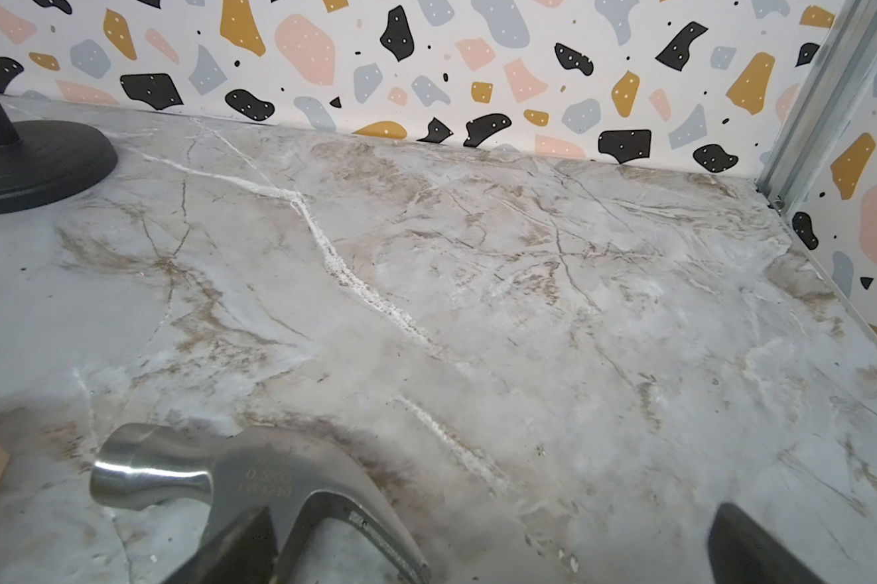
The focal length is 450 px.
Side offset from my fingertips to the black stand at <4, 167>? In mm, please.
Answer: It's 339 mm to the left.
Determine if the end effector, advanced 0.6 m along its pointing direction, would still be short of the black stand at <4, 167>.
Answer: No
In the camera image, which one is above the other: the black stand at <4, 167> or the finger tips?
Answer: The black stand at <4, 167> appears above the finger tips in the camera image.
